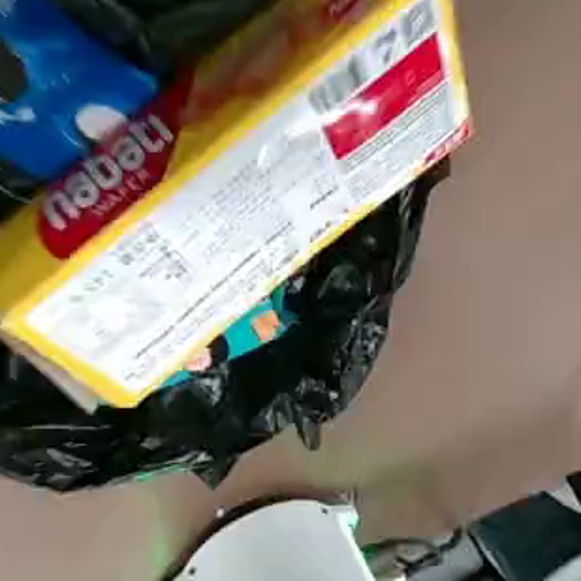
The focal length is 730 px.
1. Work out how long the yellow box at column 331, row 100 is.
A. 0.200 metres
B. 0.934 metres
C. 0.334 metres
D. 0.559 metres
A.
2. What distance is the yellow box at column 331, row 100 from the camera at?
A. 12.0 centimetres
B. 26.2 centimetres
B.
